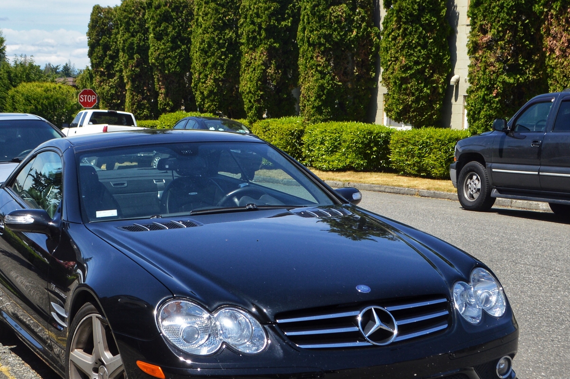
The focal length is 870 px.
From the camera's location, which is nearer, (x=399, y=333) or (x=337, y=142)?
(x=399, y=333)

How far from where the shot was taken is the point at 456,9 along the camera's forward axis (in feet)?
78.0

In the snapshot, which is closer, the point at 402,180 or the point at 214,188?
the point at 214,188

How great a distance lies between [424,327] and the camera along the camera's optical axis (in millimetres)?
3762

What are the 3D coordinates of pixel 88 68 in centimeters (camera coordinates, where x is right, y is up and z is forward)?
(-1068, 660, 4694)

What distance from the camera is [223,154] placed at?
5.32 meters

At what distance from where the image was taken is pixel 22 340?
5.15m

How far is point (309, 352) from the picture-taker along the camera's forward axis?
3.50 metres

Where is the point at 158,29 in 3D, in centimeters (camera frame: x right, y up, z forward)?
(-570, 723, 3910)

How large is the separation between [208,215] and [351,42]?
22.1 meters

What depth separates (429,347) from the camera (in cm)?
369

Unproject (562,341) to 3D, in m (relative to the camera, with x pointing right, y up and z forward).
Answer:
(1.86, -1.02, 5.97)

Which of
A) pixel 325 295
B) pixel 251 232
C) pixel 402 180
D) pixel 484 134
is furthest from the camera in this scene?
pixel 402 180

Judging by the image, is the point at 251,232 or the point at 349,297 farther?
the point at 251,232

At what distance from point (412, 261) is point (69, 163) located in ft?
7.16

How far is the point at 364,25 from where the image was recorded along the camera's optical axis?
26.2m

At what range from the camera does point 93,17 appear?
1795 inches

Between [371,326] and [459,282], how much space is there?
2.07ft

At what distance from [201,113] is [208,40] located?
3.17 m

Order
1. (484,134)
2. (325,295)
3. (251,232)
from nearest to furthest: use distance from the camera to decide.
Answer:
(325,295), (251,232), (484,134)

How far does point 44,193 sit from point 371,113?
73.1 ft

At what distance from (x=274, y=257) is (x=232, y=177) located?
1332 mm

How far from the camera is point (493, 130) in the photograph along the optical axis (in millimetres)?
14695
